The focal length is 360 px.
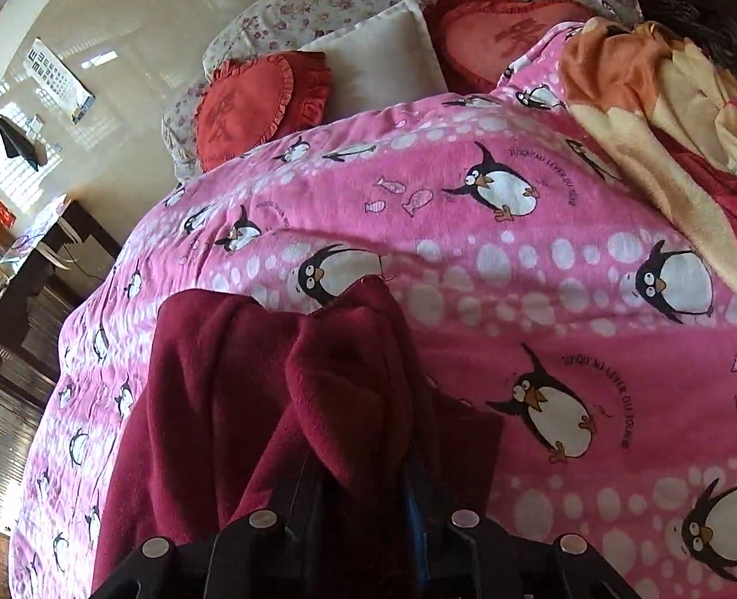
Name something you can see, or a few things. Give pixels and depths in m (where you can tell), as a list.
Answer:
- orange-and-cream blanket (663, 101)
- pink penguin-print bedspread (559, 309): 0.166 m
- pale pillow (385, 49)
- small garment (241, 390): 0.149 m

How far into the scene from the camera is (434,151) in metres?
0.21

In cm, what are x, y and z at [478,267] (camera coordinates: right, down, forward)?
(5.9, -1.8, 18.5)

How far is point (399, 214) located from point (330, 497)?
0.523 feet

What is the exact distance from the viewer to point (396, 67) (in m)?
0.58

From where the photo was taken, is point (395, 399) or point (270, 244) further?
point (270, 244)

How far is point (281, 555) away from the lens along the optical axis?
59 mm

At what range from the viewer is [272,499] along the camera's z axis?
0.253 ft

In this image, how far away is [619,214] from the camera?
15.1cm

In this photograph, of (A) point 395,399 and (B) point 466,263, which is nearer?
(A) point 395,399

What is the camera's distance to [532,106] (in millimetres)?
290

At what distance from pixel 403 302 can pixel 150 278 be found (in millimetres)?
288

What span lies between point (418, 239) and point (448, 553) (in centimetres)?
16.2

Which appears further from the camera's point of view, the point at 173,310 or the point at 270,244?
the point at 270,244

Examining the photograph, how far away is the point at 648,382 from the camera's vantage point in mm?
131

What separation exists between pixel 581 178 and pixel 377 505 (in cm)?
19.6

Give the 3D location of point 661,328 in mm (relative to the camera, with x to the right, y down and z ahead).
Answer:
(151, 7, 138)

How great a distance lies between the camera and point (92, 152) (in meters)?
1.17
